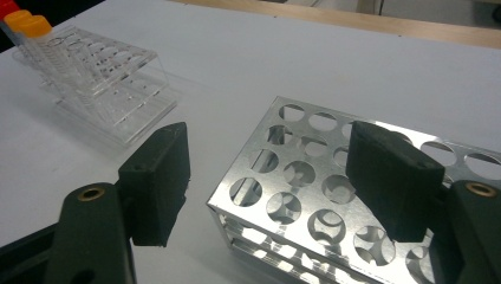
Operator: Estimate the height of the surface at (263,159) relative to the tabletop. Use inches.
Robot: Measured up from the tabletop, the surface at (263,159) is at 2.8 in.
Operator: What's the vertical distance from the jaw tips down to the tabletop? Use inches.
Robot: The fingertips are 4.4 in off the tabletop.
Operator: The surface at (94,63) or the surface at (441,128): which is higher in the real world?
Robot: Of the surface at (94,63) and the surface at (441,128), the surface at (94,63) is higher.
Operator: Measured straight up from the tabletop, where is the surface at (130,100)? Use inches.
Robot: Relative to the tabletop, the height of the surface at (130,100) is 1.2 in.
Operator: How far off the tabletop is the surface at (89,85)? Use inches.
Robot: The surface at (89,85) is 2.7 in above the tabletop.
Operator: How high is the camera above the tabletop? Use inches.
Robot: The camera is 8.0 in above the tabletop.
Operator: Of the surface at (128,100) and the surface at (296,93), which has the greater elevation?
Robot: The one that's higher is the surface at (128,100).
